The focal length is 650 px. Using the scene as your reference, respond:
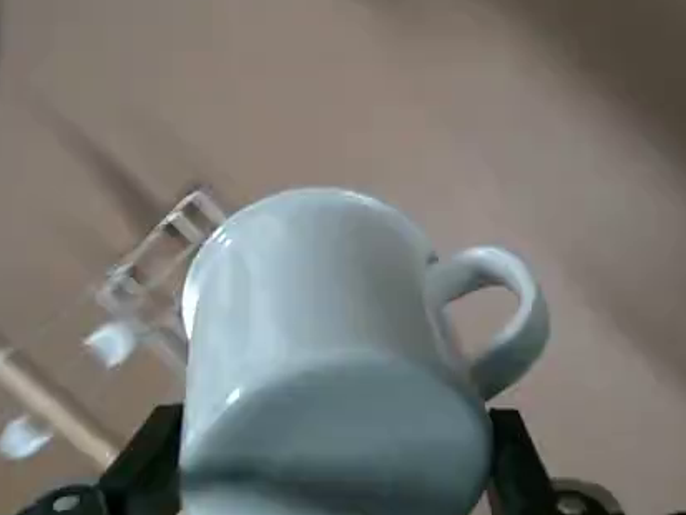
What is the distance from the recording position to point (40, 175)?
0.522m

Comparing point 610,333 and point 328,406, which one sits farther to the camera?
point 610,333

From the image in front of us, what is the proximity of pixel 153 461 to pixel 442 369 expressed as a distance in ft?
0.189

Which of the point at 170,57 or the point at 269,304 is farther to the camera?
the point at 170,57

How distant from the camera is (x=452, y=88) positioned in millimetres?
414

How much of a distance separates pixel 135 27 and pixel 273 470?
0.405 meters

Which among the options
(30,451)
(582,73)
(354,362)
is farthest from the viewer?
(30,451)

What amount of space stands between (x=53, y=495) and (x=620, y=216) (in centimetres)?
39.6

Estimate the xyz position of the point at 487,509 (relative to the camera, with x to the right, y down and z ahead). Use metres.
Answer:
(0.123, 0.212, 0.550)

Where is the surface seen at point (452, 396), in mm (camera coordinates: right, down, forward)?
(20, 26, 120)

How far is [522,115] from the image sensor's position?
0.410 m

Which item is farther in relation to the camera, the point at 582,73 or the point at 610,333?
the point at 610,333

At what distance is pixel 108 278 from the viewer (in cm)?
54.6

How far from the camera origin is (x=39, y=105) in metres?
0.496

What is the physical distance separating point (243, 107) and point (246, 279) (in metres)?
0.337

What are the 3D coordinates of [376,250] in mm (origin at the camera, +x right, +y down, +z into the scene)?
(8, -2, 144)

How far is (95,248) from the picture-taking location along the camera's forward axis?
538mm

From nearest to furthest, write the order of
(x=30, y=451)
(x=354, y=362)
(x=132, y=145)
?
(x=354, y=362) → (x=132, y=145) → (x=30, y=451)

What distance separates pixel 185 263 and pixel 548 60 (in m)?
0.312

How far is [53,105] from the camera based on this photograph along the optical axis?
49.3cm

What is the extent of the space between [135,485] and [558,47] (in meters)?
0.362

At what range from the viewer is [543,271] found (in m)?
0.452

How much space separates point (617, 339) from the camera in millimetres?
460
